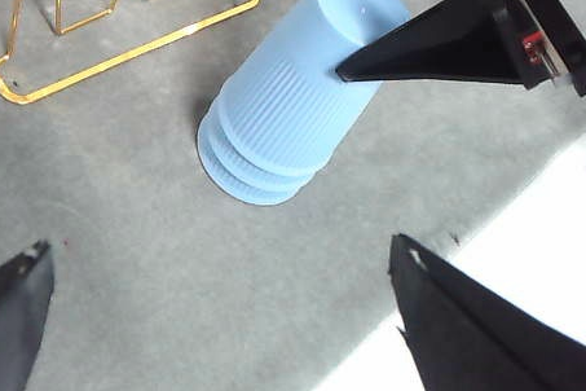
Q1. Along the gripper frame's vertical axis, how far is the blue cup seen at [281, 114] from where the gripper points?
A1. down 43 mm

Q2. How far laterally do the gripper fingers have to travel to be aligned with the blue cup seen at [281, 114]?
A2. right 31 mm

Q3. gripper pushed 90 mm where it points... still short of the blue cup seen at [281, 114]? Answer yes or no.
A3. yes

